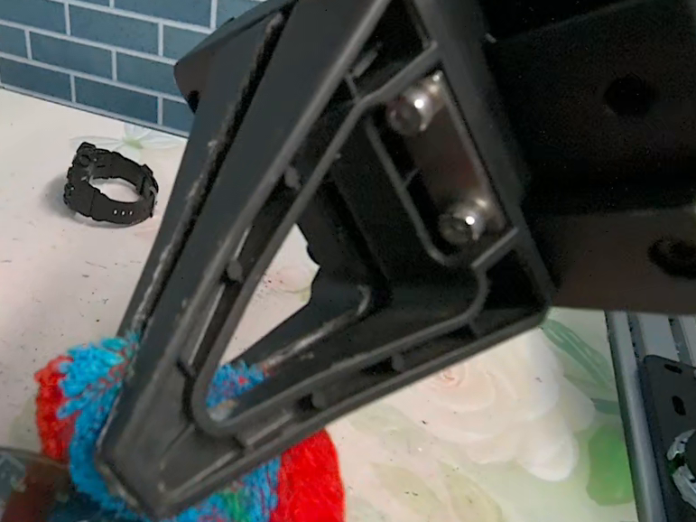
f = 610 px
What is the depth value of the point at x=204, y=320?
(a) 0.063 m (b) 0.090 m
b

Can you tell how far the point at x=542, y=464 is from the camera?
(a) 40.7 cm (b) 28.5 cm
a

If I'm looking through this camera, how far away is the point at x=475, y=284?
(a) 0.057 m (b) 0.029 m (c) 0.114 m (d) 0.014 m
c

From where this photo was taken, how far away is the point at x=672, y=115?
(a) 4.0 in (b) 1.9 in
a

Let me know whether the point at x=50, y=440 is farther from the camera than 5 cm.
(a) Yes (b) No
a

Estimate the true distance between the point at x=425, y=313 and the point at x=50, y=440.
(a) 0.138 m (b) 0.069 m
b

